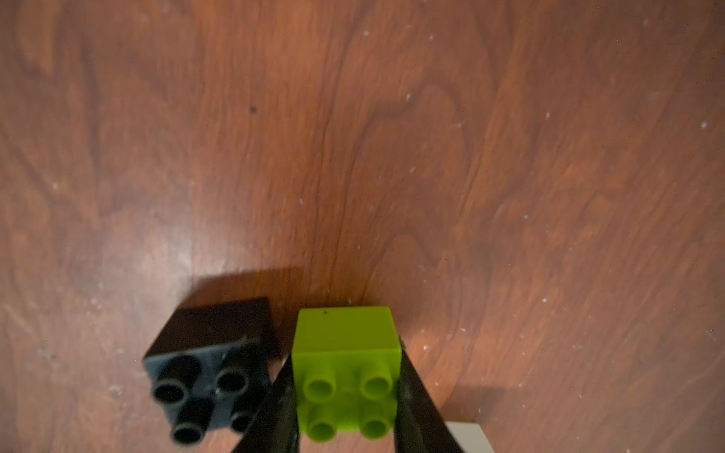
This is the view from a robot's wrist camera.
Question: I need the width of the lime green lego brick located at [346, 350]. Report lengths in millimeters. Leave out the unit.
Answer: 31

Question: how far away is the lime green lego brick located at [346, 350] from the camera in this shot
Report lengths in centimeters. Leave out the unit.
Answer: 7.2

